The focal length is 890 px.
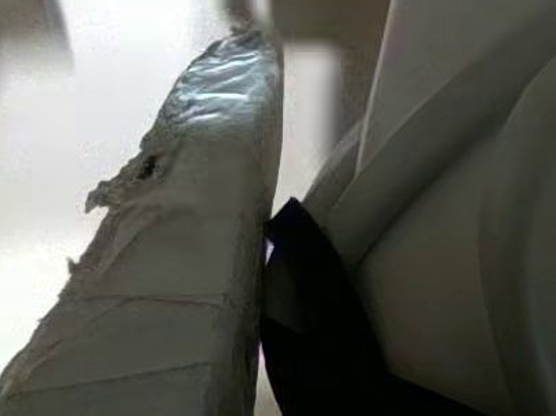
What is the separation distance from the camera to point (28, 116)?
30.1 cm

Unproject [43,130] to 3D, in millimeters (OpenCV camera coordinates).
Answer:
(-77, -27, 304)

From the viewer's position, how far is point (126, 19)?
282 millimetres

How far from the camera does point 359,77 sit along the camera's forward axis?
0.294 m

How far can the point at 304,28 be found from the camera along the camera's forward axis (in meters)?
0.283

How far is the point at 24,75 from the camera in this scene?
0.962 ft

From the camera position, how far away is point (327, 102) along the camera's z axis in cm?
29.8

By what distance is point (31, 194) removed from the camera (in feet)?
1.042

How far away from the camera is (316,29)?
0.282 meters

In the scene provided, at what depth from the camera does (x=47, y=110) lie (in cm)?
30.0
